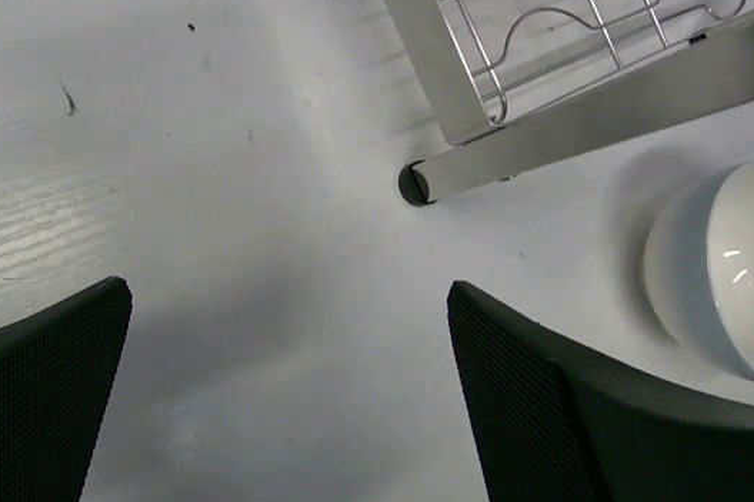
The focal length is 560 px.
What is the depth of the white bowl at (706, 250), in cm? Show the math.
Real span ≈ 9.2 cm
Edge pixels: (704, 181), (704, 357)
Apparent span = 357 - 181 = 176 px
Depth = focal length × real span / apparent span = 560 × 9.2 / 176 = 29.3 cm
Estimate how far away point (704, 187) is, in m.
0.29
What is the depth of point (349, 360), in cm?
26.7
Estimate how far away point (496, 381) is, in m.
0.12
